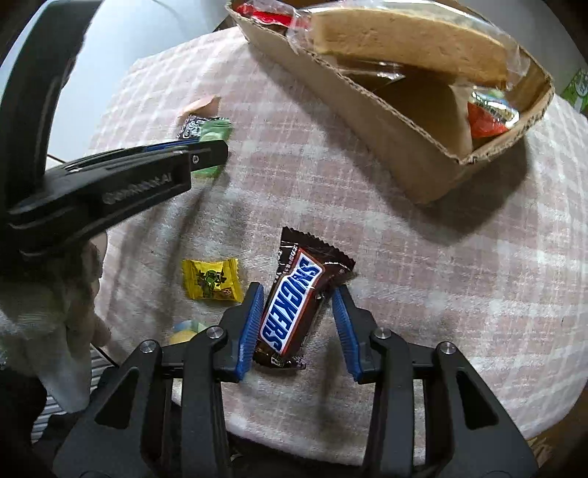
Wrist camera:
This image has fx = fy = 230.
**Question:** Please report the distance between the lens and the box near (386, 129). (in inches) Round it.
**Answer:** about 3 in

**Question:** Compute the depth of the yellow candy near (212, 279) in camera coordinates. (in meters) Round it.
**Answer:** about 0.13 m

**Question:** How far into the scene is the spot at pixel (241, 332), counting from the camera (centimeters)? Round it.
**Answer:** about 8 cm

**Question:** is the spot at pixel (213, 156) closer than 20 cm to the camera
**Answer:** yes

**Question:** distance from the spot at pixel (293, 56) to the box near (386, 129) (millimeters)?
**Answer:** about 76 mm

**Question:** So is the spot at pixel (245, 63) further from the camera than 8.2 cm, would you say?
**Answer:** yes

